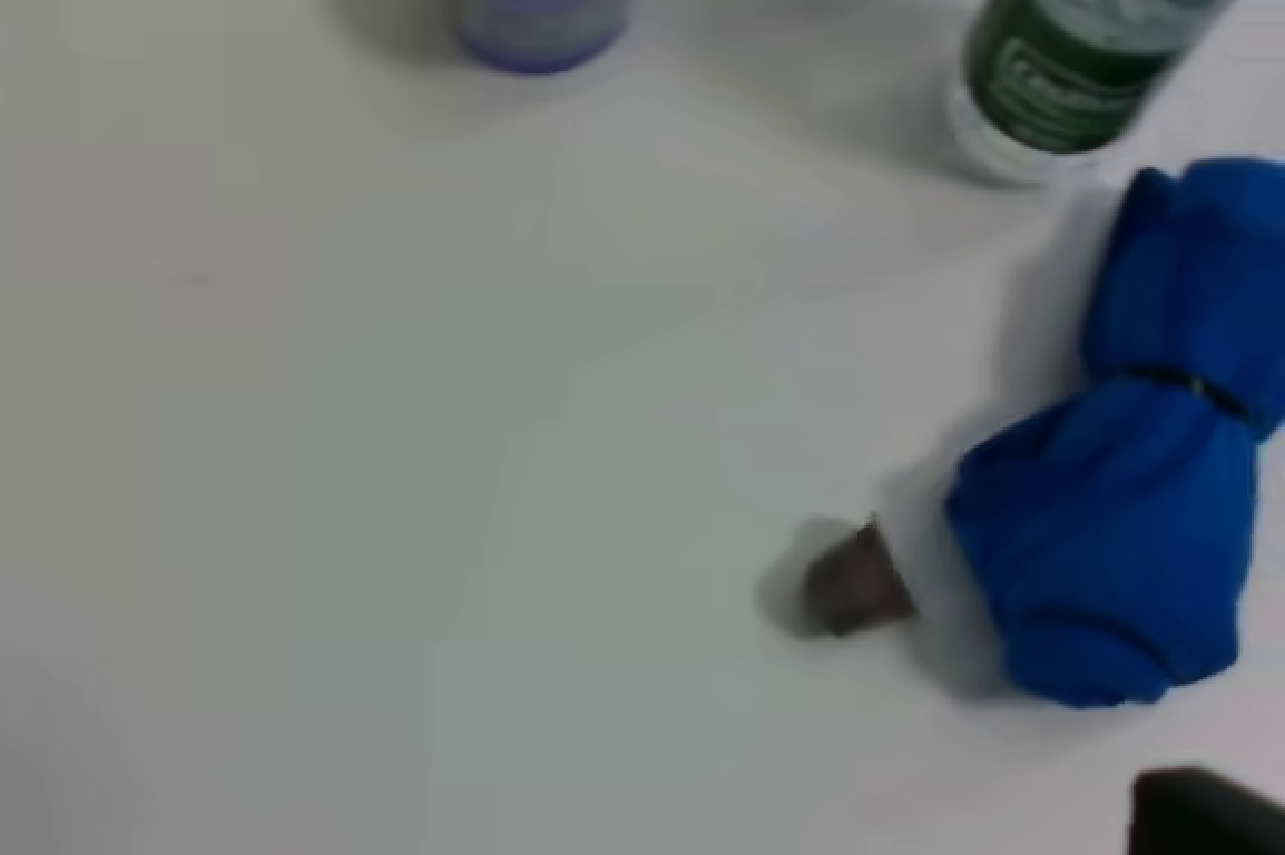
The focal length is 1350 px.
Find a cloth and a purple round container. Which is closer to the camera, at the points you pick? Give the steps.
Cloth: pixel (1103, 513), depth ≈ 35.2 cm
Purple round container: pixel (511, 34), depth ≈ 42.2 cm
Compare the depths: 35.2 < 42.2
Closer to the camera: cloth
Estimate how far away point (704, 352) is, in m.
0.421
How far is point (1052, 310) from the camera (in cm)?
42.2
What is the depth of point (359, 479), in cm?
41.2
